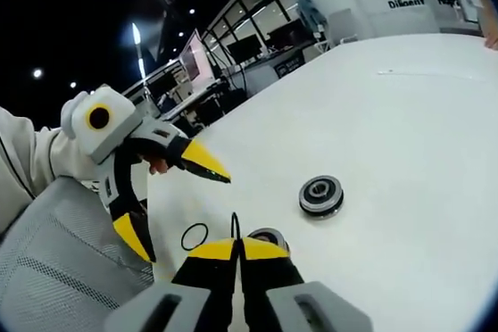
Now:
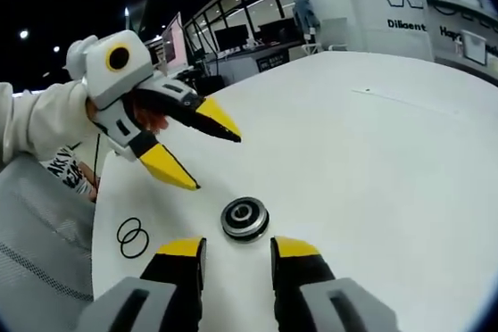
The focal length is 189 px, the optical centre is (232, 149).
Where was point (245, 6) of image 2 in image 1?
[250, 16]
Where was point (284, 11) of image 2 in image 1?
[288, 14]
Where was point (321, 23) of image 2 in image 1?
[327, 18]
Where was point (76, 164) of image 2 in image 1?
hidden
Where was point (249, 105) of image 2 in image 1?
[286, 105]
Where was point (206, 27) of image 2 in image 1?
[217, 43]
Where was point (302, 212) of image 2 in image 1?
[368, 181]
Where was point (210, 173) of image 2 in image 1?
[269, 168]
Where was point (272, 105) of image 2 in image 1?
[308, 101]
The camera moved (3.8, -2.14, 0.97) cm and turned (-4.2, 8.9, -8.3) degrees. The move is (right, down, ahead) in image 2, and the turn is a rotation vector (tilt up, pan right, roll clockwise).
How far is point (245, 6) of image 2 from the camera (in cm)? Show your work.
Same point in image 1: (250, 16)
Lens distortion: too large to triangulate
Depth ≈ 338.4 cm
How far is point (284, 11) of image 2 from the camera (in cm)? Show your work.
Same point in image 1: (288, 14)
Lens distortion: too large to triangulate
Depth ≈ 279.5 cm
